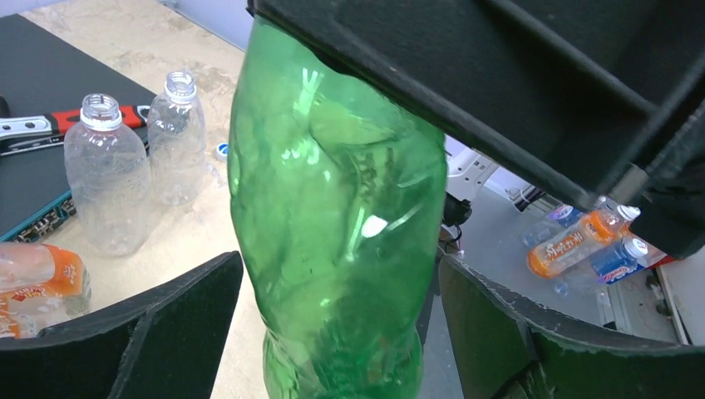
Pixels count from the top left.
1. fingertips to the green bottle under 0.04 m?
no
